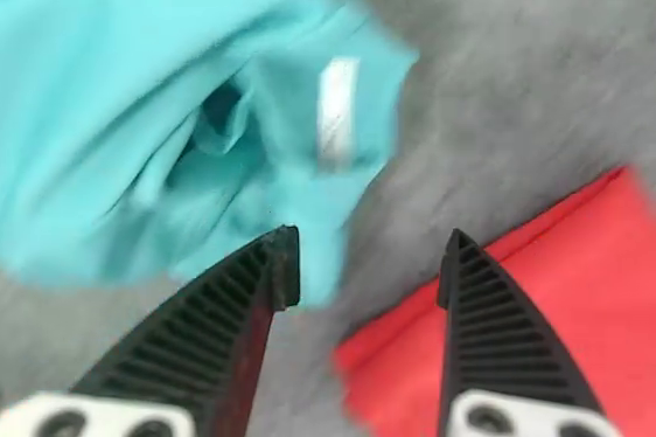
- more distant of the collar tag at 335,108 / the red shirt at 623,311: the red shirt
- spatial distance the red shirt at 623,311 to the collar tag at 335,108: 17 centimetres
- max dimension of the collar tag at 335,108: 5 centimetres
